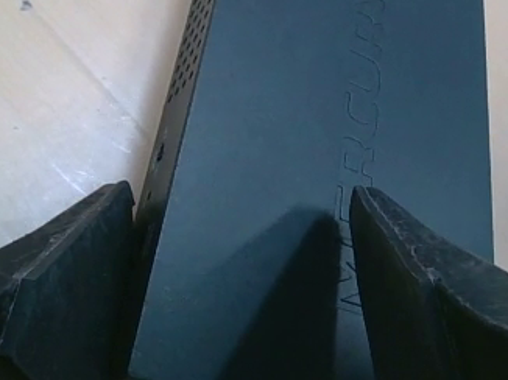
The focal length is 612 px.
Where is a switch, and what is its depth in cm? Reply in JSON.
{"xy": [338, 75], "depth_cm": 17.0}
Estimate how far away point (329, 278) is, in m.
0.14
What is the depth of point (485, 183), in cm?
18.5
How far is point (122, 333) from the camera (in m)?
0.12
